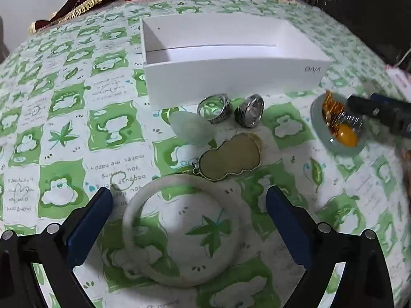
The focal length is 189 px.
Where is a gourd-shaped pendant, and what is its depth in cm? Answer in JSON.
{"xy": [231, 157], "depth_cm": 12.6}
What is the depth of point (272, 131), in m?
0.144
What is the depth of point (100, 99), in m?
0.157
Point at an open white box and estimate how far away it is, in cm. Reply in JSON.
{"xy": [228, 77], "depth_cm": 14.2}
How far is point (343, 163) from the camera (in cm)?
12.6
